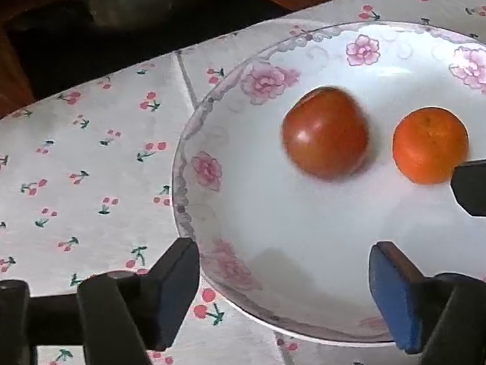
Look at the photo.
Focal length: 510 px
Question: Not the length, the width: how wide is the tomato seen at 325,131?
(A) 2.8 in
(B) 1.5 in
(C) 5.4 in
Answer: (B)

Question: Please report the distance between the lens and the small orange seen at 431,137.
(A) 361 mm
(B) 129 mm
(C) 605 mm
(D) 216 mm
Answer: (D)

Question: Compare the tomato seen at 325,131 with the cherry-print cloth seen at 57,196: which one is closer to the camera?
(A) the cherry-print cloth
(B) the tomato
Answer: (B)

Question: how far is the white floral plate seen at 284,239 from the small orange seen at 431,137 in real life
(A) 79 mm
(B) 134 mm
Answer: (A)

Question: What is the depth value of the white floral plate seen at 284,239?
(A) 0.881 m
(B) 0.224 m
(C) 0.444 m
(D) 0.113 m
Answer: (B)

